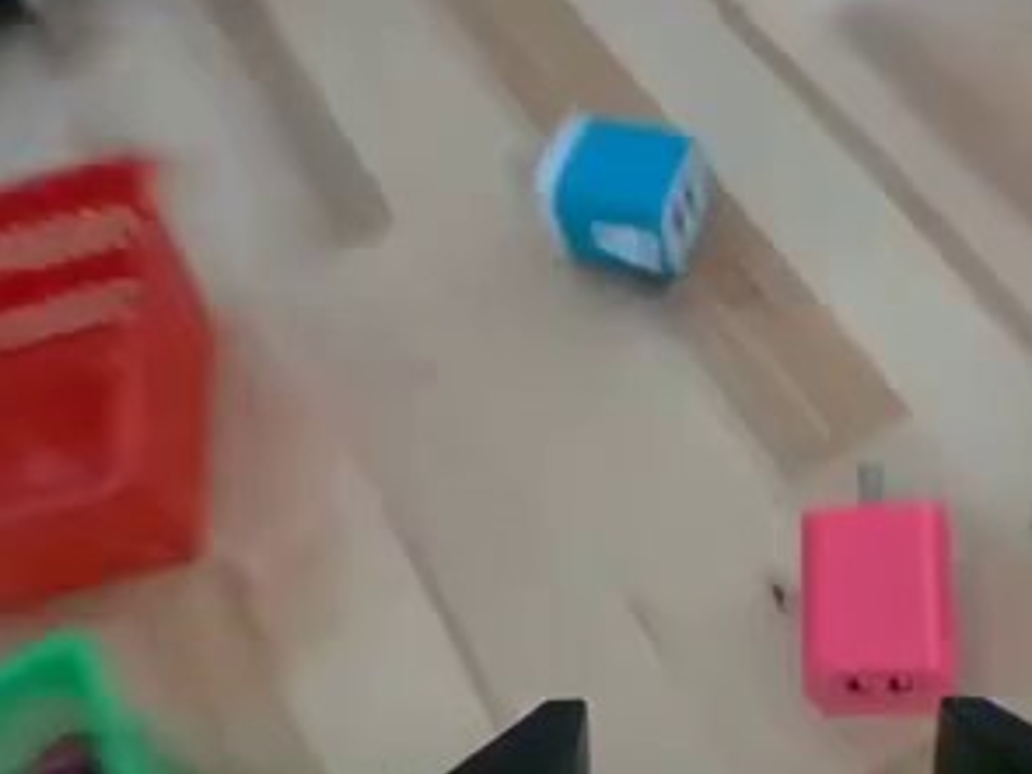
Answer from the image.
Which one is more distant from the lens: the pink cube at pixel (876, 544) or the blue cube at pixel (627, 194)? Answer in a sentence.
I think the blue cube.
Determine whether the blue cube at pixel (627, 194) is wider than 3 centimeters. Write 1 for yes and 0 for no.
1
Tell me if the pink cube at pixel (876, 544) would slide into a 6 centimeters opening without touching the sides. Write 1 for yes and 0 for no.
1
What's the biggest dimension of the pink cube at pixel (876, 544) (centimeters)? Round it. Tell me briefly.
Best guess, 5 centimeters.
